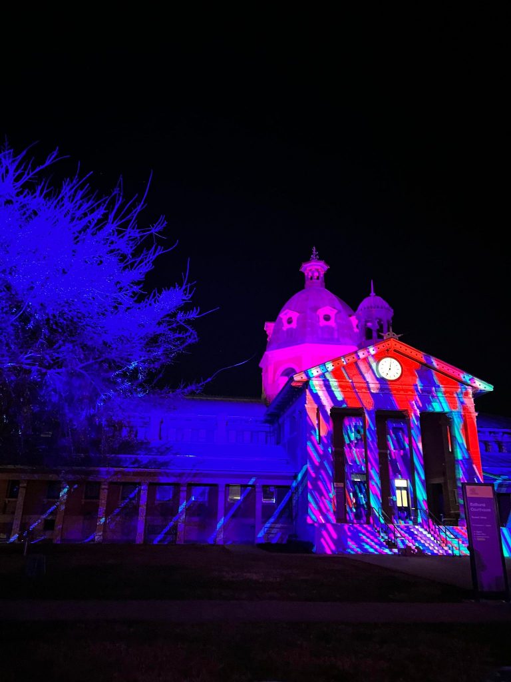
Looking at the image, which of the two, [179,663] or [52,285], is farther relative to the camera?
[52,285]

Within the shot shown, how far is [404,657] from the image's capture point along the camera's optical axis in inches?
260

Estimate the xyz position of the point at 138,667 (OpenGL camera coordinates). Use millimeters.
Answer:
(-1370, -3820, -5926)

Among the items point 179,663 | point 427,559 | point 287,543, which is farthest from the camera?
point 287,543

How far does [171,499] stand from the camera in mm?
32750

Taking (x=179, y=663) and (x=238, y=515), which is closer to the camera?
(x=179, y=663)

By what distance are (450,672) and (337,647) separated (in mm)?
1522

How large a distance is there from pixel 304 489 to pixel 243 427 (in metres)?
10.2

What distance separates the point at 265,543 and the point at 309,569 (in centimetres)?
1463

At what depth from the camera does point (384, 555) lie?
2372 cm

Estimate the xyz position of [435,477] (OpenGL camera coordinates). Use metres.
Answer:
(12.05, -9.15, -33.81)

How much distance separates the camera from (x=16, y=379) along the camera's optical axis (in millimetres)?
13641

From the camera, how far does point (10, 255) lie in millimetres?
12898

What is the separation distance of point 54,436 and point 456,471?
2273 cm

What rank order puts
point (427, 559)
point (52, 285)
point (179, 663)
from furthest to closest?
point (427, 559)
point (52, 285)
point (179, 663)

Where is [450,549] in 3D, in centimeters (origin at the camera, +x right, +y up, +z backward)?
(981, -1048, -2547)

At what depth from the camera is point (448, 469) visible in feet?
104

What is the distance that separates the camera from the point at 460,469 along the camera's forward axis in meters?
29.9

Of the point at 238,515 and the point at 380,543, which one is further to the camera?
the point at 238,515

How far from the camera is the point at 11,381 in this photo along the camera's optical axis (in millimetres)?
13758

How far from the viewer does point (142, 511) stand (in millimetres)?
30703

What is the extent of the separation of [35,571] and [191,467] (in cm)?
1980

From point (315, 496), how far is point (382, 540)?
430 cm
